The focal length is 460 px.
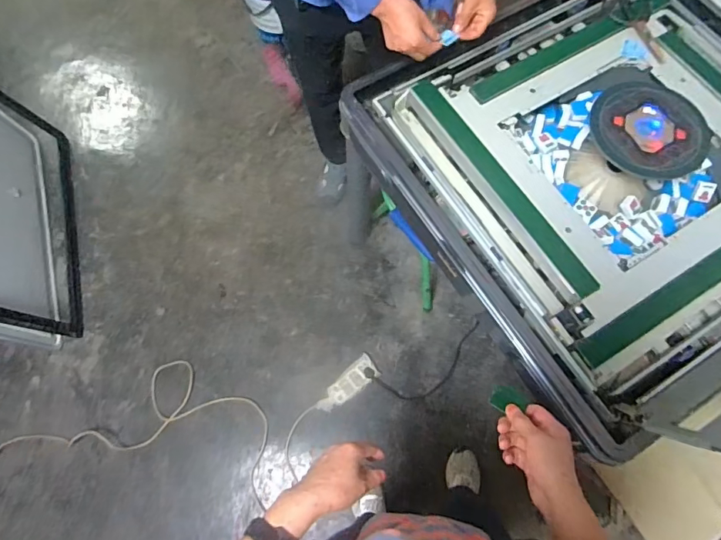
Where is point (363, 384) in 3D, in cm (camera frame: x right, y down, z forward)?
(1.1, 37.5, 150.3)

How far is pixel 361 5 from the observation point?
859 mm

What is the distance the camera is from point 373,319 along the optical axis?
157.4cm

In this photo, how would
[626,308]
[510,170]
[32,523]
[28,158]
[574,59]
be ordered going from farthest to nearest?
[28,158], [32,523], [574,59], [510,170], [626,308]

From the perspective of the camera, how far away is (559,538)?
49.4 centimetres

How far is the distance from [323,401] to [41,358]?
37.91 inches

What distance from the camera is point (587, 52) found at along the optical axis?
107.1cm

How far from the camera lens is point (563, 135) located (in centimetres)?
112.4

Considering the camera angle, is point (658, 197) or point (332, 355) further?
point (332, 355)

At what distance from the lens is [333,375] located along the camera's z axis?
1.53 m

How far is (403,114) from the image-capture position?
107.1 cm

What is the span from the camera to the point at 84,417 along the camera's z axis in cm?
146.2

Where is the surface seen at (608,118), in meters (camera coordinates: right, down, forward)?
(0.502, -0.307, 0.929)

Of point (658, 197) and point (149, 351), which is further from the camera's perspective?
point (149, 351)

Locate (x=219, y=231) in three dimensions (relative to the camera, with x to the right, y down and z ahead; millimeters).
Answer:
(-524, -142, 1706)

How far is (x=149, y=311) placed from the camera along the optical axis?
5.225 ft

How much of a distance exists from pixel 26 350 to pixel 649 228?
6.206ft

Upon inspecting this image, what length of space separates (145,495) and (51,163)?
1.24m

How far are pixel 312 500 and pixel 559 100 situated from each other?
1.03 m

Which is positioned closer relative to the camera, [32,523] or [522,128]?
[522,128]

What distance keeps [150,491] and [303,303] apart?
0.74 meters

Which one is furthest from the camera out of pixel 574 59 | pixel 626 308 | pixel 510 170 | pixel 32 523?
pixel 32 523

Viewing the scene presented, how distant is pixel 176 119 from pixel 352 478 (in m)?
1.76
